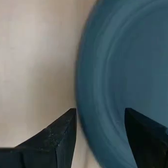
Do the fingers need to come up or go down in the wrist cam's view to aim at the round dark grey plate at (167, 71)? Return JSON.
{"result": "up"}
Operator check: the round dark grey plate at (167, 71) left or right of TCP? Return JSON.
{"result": "right"}
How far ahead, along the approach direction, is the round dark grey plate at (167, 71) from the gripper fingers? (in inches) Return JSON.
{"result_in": 1.4}
